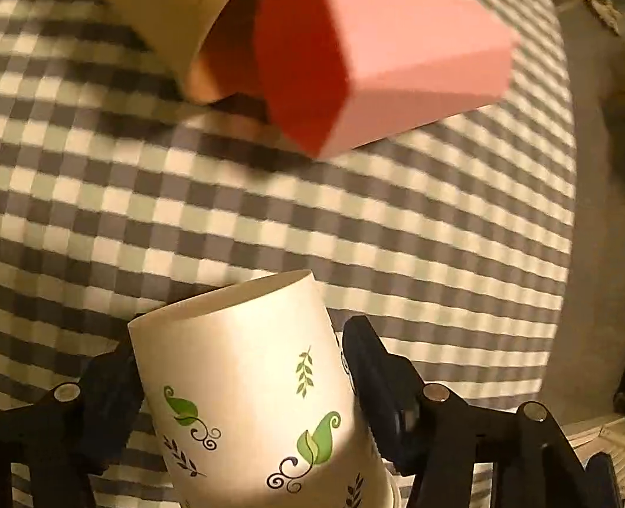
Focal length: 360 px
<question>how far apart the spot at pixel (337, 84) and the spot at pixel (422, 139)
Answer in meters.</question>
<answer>Around 0.09 m</answer>
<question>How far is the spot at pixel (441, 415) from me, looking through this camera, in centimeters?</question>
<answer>Around 7 cm</answer>
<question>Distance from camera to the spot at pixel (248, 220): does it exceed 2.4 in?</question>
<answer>Yes</answer>
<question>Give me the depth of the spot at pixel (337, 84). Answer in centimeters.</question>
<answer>Around 9 cm</answer>
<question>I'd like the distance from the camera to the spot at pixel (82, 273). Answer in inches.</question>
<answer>Around 4 in</answer>
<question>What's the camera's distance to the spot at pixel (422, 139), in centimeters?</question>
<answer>Around 16 cm</answer>
